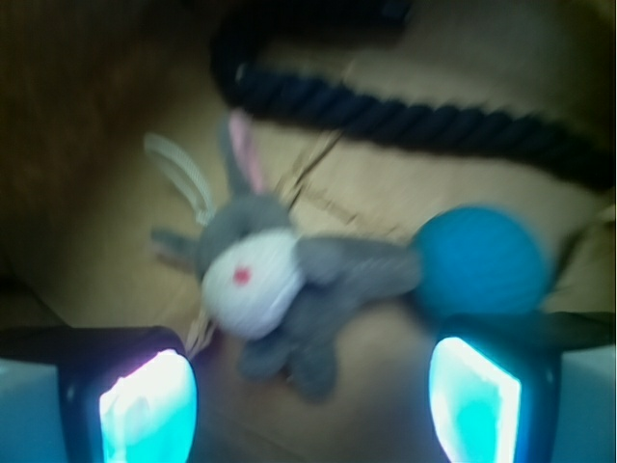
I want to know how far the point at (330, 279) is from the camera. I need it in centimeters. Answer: about 7.8 centimeters
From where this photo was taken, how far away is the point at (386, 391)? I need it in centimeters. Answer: about 10.7 centimeters
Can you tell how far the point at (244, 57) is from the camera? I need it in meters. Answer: about 0.126 meters
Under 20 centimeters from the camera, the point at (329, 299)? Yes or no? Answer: yes
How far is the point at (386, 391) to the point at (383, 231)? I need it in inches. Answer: about 2.2 inches
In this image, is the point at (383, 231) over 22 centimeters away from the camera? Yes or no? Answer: no
